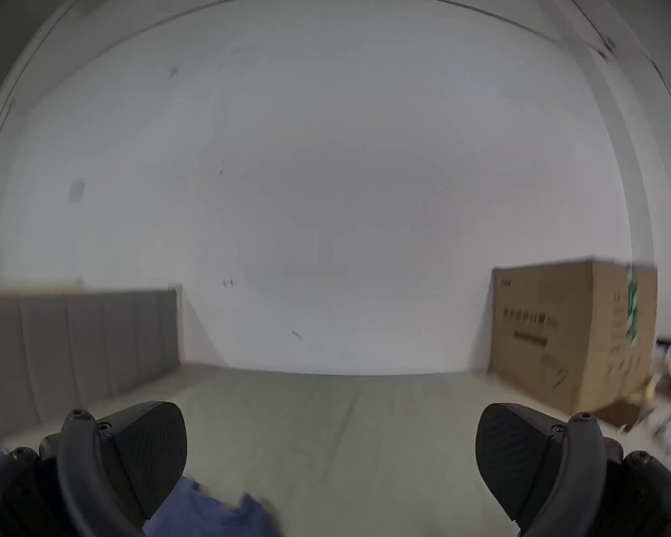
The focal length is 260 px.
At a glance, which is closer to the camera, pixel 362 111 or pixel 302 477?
pixel 302 477

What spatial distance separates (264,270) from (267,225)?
0.209 m

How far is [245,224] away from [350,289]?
22.28 inches

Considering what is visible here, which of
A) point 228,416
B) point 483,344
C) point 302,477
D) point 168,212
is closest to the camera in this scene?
point 302,477

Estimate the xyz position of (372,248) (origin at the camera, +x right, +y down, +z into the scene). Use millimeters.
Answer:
(162, -87, 1138)

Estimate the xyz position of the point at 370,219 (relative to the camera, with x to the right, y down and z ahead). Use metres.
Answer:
(0.157, -0.218, 1.146)

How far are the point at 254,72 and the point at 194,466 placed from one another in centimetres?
180.6

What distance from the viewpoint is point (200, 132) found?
1209mm

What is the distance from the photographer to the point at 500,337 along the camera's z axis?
1012 mm

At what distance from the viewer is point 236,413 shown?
0.690m

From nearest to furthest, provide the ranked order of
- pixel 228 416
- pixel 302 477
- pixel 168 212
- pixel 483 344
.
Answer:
pixel 302 477 → pixel 228 416 → pixel 483 344 → pixel 168 212

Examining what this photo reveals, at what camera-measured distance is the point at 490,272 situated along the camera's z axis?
1.112 meters

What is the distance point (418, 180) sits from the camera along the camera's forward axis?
1149 mm

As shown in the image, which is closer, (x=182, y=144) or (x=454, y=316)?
(x=454, y=316)

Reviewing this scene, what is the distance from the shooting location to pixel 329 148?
117.4cm

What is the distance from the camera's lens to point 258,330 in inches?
44.31

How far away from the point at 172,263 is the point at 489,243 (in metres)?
1.566

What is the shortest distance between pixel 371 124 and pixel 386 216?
1.608ft

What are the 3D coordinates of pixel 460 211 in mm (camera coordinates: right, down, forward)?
(593, -272, 1133)

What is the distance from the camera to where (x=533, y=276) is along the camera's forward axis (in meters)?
0.797

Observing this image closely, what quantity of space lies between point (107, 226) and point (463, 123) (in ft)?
7.035

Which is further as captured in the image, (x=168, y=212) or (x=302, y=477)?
(x=168, y=212)

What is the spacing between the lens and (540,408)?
0.596 meters
